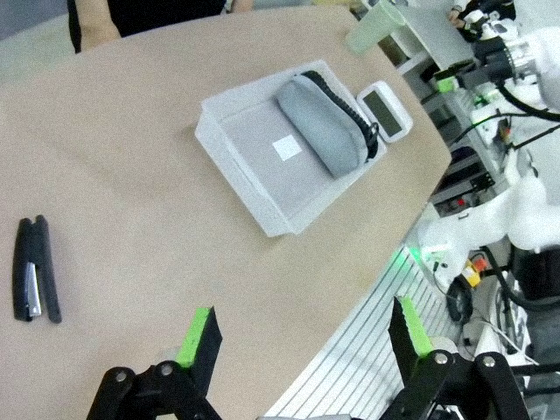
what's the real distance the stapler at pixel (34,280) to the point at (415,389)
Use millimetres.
364

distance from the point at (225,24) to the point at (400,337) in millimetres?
629

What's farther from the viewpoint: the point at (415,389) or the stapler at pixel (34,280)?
stapler at pixel (34,280)

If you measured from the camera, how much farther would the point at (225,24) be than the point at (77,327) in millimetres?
252

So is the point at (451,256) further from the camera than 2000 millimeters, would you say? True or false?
False.

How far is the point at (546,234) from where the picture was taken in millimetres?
527

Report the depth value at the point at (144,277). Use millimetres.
360

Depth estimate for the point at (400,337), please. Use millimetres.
120

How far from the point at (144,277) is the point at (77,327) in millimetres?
106

